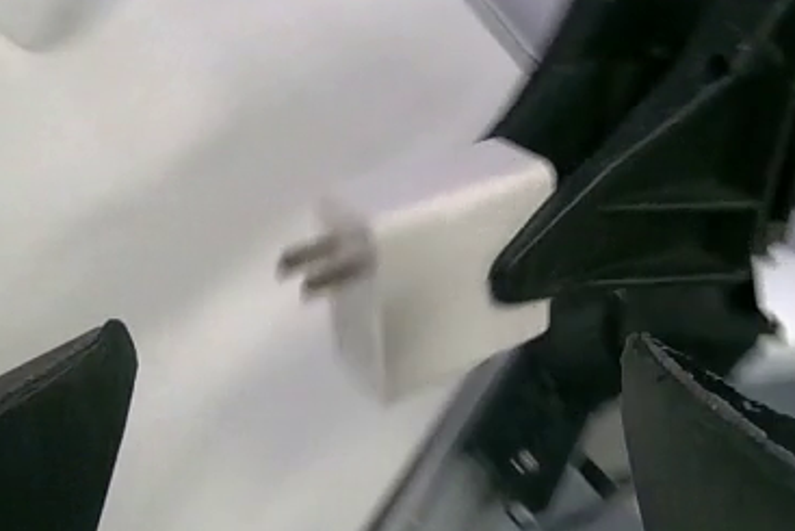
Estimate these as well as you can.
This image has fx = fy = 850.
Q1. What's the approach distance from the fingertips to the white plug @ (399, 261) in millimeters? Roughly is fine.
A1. 47 mm

